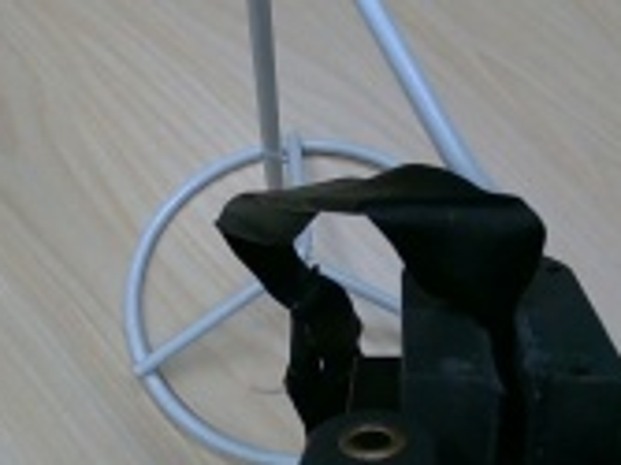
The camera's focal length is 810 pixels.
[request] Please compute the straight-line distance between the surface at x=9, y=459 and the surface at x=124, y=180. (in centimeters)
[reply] 11.6 centimeters
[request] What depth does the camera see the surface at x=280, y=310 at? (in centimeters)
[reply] 31.2 centimeters
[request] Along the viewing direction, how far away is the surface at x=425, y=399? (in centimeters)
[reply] 7.9 centimeters
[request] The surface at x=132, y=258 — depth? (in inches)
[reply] 12.7 inches
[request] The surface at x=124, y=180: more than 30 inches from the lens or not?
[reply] no
